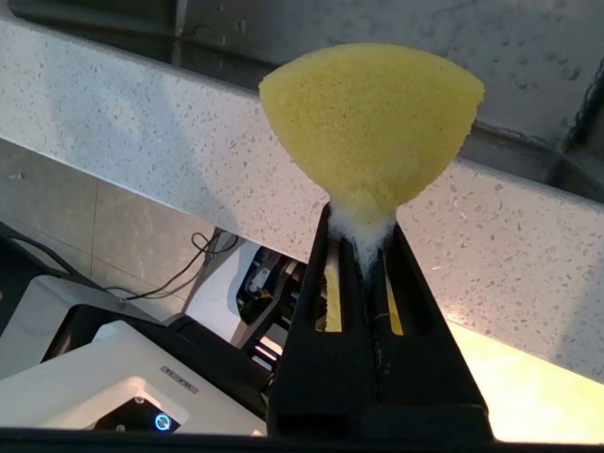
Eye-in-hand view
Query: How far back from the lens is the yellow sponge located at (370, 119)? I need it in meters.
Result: 0.095
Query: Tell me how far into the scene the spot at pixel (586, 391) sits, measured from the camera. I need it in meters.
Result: 1.076
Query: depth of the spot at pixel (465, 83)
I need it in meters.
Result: 0.098
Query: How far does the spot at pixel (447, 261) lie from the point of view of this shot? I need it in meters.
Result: 0.260
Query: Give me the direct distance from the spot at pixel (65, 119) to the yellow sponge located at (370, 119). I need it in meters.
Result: 0.325
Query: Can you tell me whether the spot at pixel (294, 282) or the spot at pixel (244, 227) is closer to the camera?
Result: spot at pixel (244, 227)
